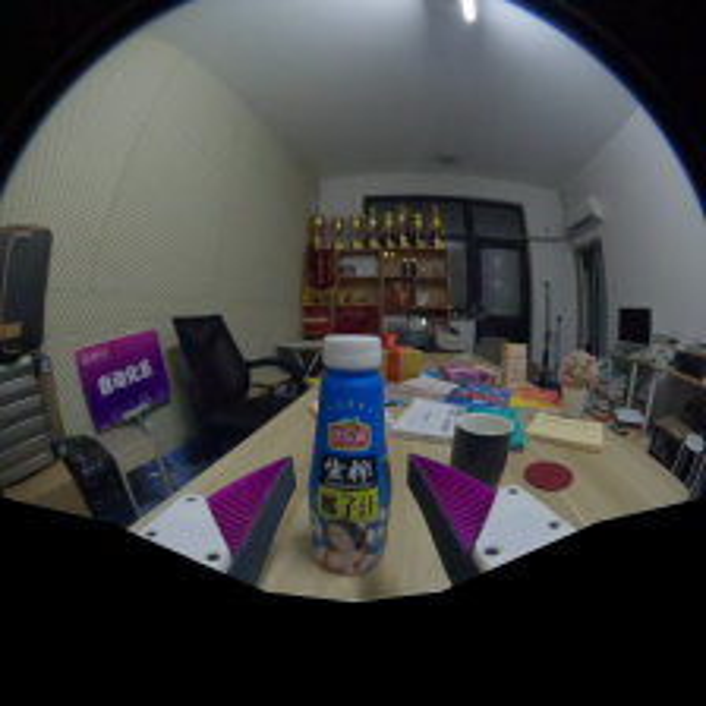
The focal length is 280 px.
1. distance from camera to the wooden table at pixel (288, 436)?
Its depth is about 509 mm.
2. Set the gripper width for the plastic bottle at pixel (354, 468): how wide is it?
It's about 52 mm across.
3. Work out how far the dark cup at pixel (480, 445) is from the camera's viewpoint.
It's roughly 286 mm from the lens.
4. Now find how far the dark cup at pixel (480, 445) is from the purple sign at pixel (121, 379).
Estimated: 1426 mm.
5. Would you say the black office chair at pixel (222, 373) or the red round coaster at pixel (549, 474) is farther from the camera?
My answer is the black office chair.
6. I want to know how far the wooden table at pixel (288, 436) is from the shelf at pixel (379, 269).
Estimated: 2903 mm.
